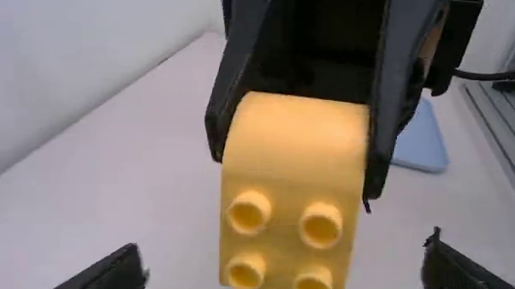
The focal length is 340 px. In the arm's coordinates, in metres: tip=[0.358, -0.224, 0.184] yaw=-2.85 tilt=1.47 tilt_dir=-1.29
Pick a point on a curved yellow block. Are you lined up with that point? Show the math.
Curved yellow block: at (295, 145)
Spot straight below the gripper: (282, 260)
Offset right in the image ≈ 0.000 m
Offset up in the image ≈ 0.001 m
Image right, in the arm's axes = (cos(yaw), sin(yaw)) = (cos(-2.85), sin(-2.85)) = (-0.958, -0.287)
Image up, in the arm's axes = (-sin(yaw), cos(yaw)) = (0.287, -0.958)
Move = offset right * image right + offset up * image up = 0.000 * (-0.958, -0.287) + 0.001 * (0.287, -0.958) = (0.000, -0.001) m
Target = tip + move = (0.358, -0.224) + (0.000, -0.001) = (0.358, -0.225) m
Distance to move = sqrt(0.000^2 + (-0.001)^2) = 0.001 m
Lined up (within 0.02 m)? 0.001 < 0.02, so yes
